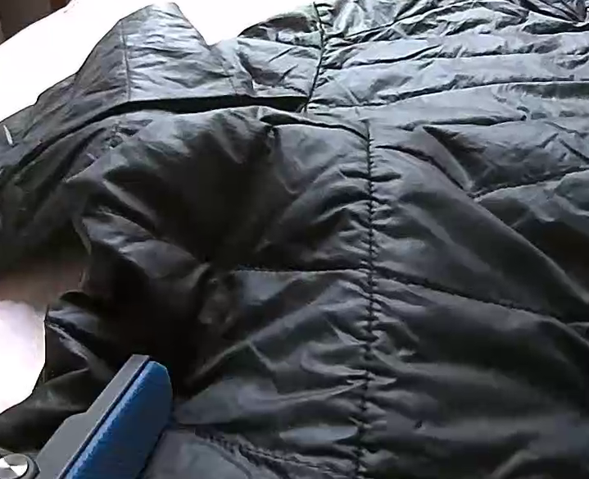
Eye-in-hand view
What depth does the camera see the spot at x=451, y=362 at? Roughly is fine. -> I'd say 96 millimetres.
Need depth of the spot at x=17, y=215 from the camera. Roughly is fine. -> It's roughly 197 millimetres from the lens.
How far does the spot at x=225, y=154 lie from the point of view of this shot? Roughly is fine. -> Looks like 135 millimetres.
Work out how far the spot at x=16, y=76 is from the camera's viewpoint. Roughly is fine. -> Approximately 461 millimetres.
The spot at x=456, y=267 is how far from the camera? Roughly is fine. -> Approximately 107 millimetres.
